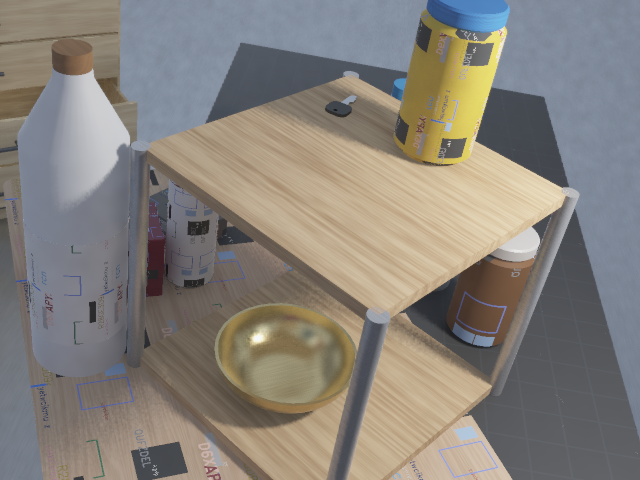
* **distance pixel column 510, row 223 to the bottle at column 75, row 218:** 34.8 cm
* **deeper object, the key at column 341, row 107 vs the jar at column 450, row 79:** the key
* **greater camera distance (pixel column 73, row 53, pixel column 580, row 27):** pixel column 580, row 27
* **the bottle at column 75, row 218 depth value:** 67.9 cm
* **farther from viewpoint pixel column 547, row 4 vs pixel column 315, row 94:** pixel column 547, row 4
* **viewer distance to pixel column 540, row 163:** 125.7 cm
